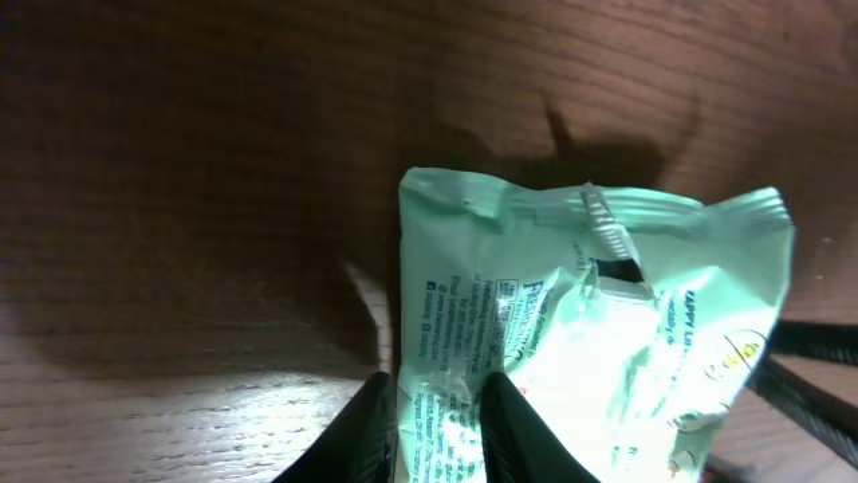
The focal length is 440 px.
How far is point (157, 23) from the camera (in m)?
0.062
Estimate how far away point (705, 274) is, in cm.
9.0
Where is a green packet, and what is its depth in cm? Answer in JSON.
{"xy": [599, 290], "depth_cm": 8.4}
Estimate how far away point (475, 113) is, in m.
0.087
